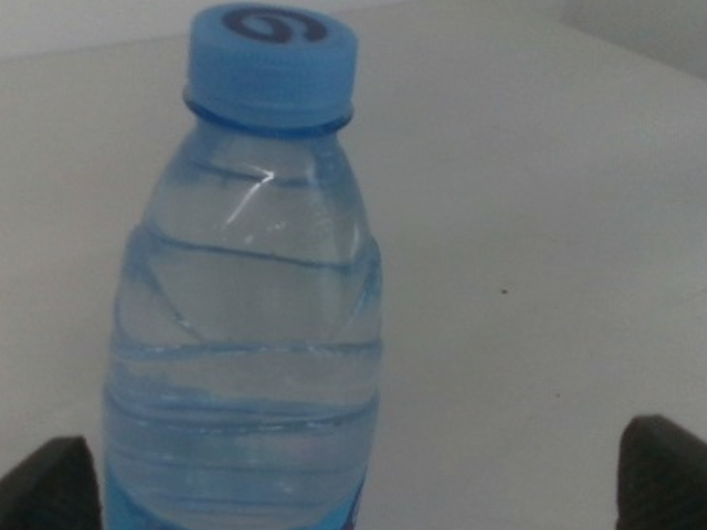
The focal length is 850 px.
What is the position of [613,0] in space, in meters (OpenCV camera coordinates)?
(0.265, -0.270, 0.885)

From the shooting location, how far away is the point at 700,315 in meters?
0.403

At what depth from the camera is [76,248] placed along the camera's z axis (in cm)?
38.8

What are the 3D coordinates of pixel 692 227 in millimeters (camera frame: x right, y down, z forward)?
(186, -21, 474)

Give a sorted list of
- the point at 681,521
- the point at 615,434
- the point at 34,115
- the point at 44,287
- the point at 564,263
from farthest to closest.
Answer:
the point at 34,115 > the point at 564,263 > the point at 44,287 > the point at 615,434 > the point at 681,521

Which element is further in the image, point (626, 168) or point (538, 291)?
point (626, 168)

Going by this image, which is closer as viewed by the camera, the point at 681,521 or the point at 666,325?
the point at 681,521

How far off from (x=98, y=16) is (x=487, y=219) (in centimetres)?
31.7

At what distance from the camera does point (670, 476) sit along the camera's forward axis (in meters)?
0.101

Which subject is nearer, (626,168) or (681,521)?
(681,521)

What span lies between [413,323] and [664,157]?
263mm

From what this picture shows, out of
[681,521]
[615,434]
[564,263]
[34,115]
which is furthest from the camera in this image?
[34,115]

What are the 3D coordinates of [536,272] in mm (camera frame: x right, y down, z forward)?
(89, 4, 419)

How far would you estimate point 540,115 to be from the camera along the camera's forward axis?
590 mm

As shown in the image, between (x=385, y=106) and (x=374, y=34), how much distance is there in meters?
0.147

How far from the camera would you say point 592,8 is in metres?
0.904

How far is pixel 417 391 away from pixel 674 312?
144mm

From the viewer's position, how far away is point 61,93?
533mm

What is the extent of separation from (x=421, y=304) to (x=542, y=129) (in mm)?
232

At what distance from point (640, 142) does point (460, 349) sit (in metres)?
0.275

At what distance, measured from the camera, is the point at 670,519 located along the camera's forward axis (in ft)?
0.334

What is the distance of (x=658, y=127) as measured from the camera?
0.591m

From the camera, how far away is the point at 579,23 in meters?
0.921
